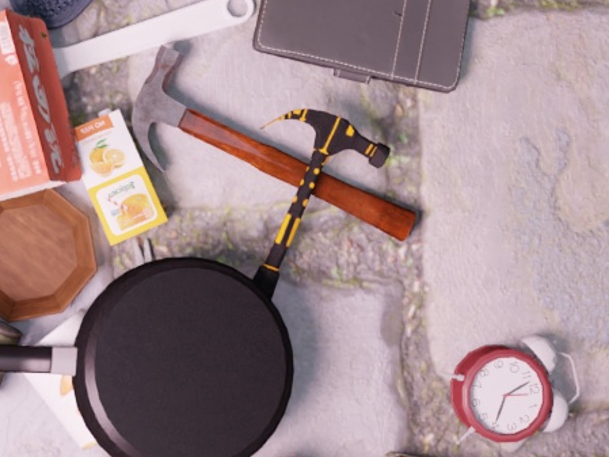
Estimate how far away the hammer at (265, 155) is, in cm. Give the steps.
Edge pixels: (138, 93), (414, 226)
Physical size parallel to the image plane ≈ 30.0 cm
Apparent size = √((414 - 138)² + (226 - 93)²) = 306 px
Focal length ≈ 1240 px
Distance = focal length · physical size / apparent size = 1240 · 30.0 / 306 = 121.6 cm
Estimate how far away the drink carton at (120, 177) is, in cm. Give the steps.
Edge pixels: (91, 119), (140, 235)
Physical size parallel to the image plane ≈ 12.0 cm
Apparent size = √((140 - 91)² + (235 - 119)²) = 126 px
Distance = focal length · physical size / apparent size = 1240 · 12.0 / 126 = 118.1 cm
